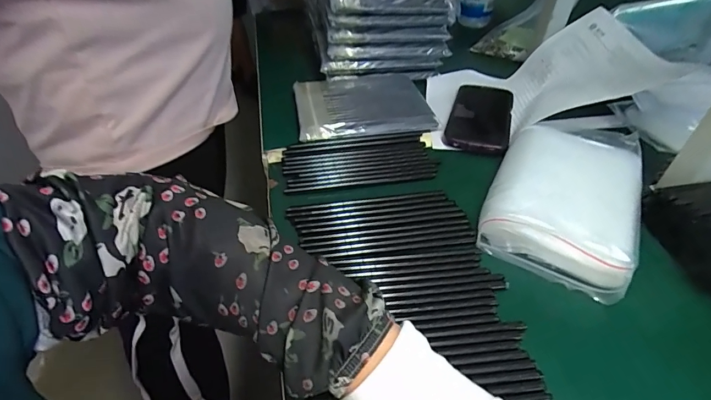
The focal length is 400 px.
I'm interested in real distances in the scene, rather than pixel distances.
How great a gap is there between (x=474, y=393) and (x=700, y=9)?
81.3 centimetres

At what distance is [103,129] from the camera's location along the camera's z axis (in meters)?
0.49

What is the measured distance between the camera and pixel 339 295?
0.24 meters

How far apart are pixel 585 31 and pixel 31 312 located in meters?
0.71

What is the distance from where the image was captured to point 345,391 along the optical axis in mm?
225

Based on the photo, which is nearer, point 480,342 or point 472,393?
point 472,393

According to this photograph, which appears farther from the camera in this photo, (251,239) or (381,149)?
(381,149)

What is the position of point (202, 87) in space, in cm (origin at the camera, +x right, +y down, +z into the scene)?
(-21.8, -16.0, 57.0)

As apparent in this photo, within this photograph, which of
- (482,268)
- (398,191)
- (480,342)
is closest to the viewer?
(480,342)

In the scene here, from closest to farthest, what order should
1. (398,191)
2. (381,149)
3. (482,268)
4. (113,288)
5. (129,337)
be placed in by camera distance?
(113,288) → (482,268) → (398,191) → (381,149) → (129,337)

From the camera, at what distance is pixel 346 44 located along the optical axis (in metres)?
0.61

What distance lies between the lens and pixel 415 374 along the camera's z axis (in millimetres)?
235

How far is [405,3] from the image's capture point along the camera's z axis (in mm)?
602

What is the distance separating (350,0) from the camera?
0.58 meters

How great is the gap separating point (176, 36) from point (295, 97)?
0.18 m

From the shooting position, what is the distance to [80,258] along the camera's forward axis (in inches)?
7.98

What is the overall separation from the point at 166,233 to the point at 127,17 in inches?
14.17

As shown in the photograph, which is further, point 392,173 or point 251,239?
point 392,173

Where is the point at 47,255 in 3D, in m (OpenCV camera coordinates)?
(-0.151, 0.027, 0.194)

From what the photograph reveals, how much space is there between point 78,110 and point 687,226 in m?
0.67

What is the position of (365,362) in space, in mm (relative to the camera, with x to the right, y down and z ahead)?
(6, 91, 225)

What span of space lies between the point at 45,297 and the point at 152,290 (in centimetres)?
5.7

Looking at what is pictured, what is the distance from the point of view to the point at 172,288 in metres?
0.23
